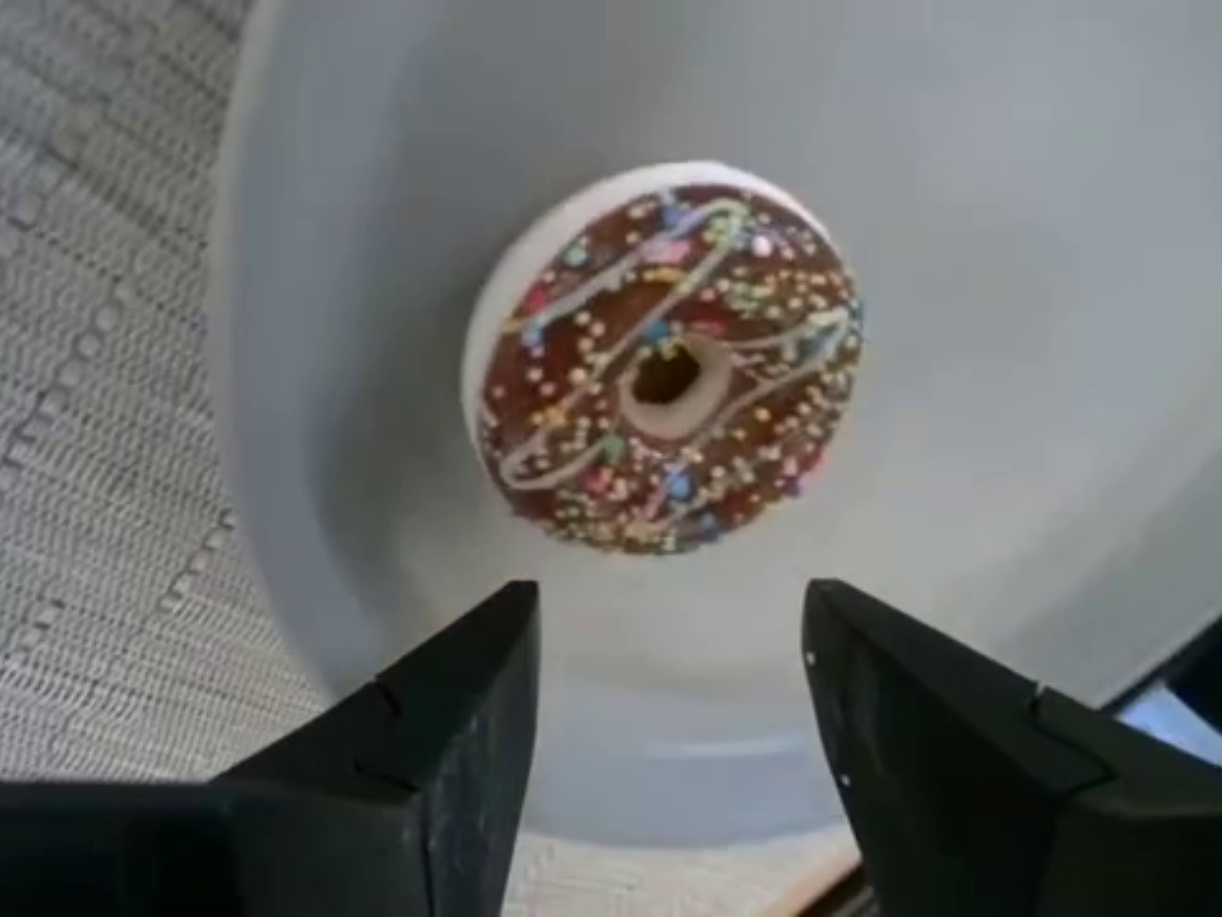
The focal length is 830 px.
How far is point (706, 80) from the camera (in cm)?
9.2
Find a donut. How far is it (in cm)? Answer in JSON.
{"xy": [663, 347], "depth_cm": 9.2}
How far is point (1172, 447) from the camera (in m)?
0.161
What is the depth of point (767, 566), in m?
0.137
